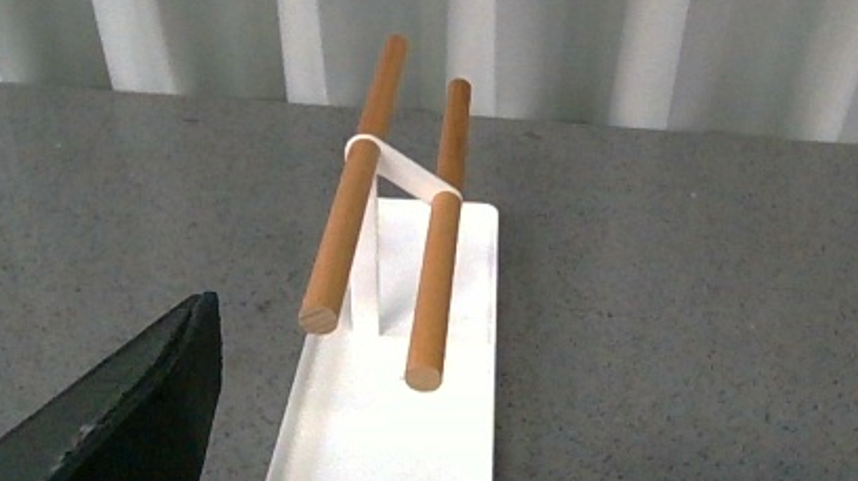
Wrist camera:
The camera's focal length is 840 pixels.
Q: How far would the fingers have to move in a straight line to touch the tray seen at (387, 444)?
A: approx. 348 millimeters
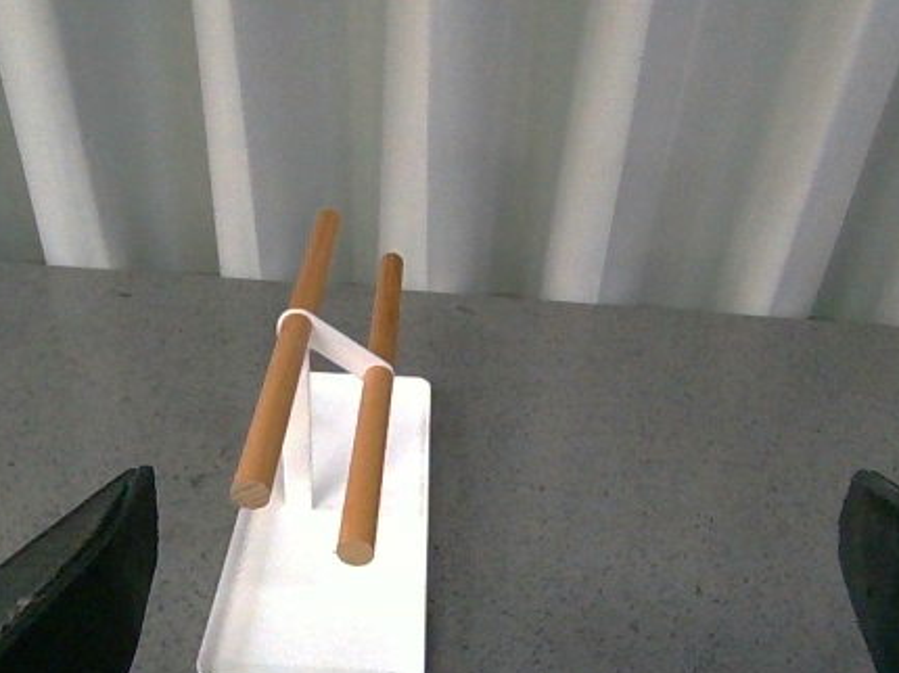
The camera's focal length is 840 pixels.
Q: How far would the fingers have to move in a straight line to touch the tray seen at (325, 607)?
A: approx. 352 millimeters
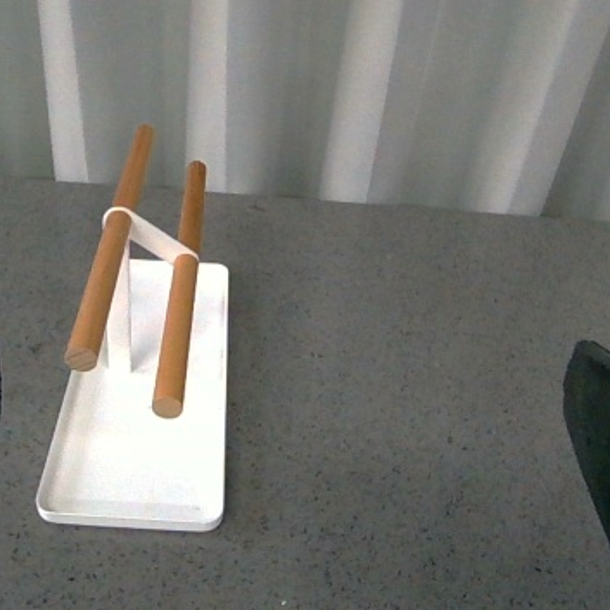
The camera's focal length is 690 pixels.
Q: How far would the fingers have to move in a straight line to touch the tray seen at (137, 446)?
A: approx. 355 millimeters
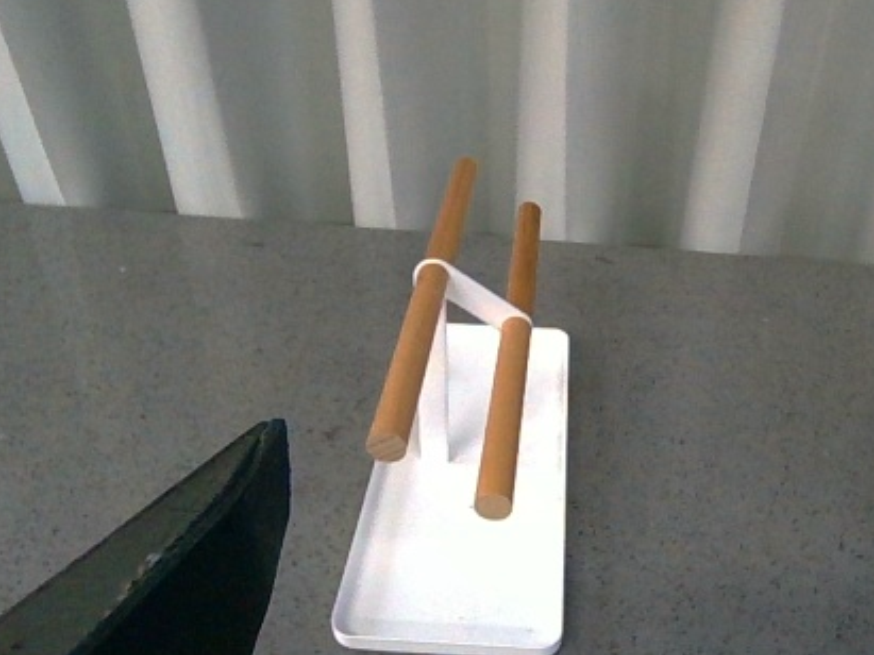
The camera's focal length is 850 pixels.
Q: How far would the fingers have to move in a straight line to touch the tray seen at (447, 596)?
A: approx. 341 millimeters
